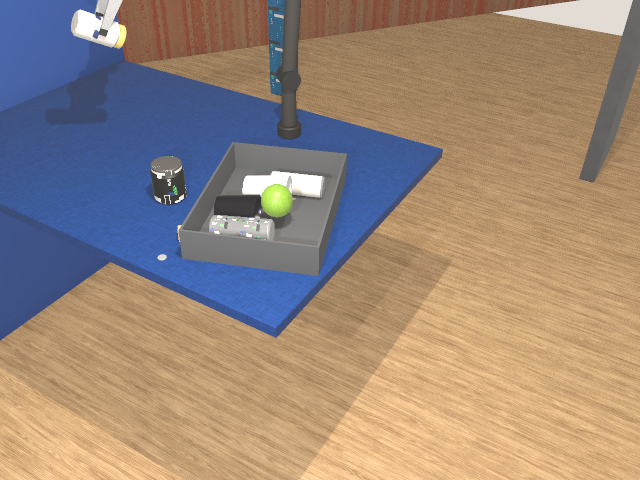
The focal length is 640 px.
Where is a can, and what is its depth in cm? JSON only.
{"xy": [305, 184], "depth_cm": 154.4}
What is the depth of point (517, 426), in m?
1.965
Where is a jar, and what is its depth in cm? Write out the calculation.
Pixel: (92, 29)
Endpoints: (94, 41), (102, 17)
Span in the image = sqrt((102 - 94)**2 + (41 - 17)**2) = 25 px
True span ~ 5.8 cm
Distance from the camera = focal length * true span / span in the image = 640 * 5.8 / 25 = 148.5 cm
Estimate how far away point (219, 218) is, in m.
1.364
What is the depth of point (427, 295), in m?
2.447
